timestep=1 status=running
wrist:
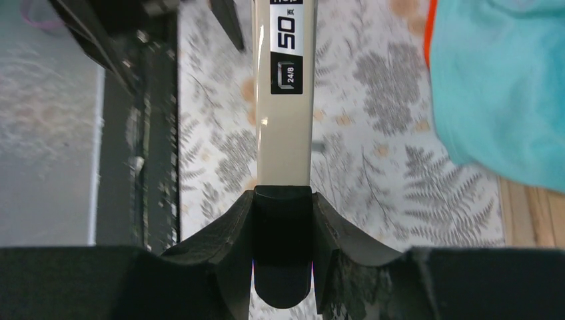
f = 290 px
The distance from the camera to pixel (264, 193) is one hundred twenty-eight millimetres.
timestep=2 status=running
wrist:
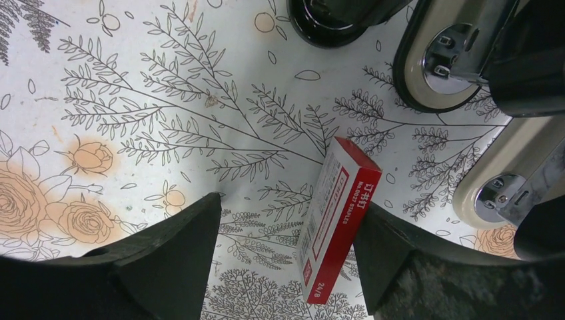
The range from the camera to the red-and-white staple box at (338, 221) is one hundred eighteen millimetres.
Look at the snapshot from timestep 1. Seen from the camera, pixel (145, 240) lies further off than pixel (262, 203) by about two hundred fifty-three millimetres.
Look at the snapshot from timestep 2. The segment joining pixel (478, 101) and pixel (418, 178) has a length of forty-seven millimetres.
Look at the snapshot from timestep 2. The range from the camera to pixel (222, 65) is one hundred twenty-nine millimetres.
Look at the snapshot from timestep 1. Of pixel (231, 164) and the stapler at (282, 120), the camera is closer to the stapler at (282, 120).
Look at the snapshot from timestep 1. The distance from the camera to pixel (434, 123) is three hundred fifty-three millimetres.
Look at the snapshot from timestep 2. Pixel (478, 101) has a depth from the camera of one hundred thirty-nine millimetres.
